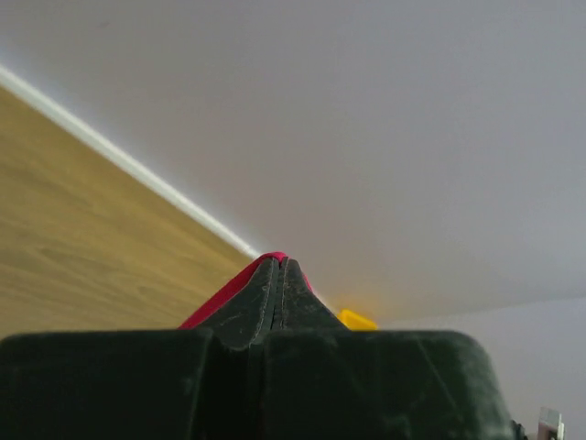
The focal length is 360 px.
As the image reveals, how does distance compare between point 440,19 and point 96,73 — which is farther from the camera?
point 96,73

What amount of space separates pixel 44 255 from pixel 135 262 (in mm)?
106

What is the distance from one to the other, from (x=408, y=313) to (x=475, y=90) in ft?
2.436

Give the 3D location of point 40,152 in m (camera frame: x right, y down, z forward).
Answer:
(-0.272, -0.077, 0.378)

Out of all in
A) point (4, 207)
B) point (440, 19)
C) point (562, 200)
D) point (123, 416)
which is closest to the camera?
point (123, 416)

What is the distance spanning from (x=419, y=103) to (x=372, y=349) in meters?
0.408

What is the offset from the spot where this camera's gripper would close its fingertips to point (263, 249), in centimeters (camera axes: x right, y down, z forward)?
(-5.7, 3.1, 54.7)

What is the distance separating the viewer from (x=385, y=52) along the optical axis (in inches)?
13.50

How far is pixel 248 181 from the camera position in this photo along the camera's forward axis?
0.522 m

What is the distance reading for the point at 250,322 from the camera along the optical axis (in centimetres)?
8.2

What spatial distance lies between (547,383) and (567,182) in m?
0.570

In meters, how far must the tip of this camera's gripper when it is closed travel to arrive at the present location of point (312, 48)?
0.269

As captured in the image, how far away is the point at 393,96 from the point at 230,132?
19.5cm

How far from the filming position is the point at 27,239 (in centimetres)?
34.6

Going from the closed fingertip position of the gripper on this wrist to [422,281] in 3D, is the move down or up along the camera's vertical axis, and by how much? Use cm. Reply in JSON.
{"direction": "down", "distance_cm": 11.3}

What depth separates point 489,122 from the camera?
411mm

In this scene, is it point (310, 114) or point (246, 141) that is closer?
point (310, 114)

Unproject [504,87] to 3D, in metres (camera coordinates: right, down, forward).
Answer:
(0.217, -0.144, 0.370)

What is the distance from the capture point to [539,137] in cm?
42.6

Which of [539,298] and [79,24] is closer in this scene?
[79,24]

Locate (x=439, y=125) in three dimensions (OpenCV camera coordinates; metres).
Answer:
(0.169, -0.117, 0.418)

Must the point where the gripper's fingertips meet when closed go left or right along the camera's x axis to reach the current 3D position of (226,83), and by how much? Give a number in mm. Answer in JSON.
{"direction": "left", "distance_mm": 68}

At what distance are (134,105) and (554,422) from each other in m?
0.674

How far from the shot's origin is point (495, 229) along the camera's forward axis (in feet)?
2.015

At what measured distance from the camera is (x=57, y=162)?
0.390m

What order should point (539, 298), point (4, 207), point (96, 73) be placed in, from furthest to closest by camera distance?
1. point (539, 298)
2. point (96, 73)
3. point (4, 207)

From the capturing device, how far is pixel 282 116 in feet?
1.368
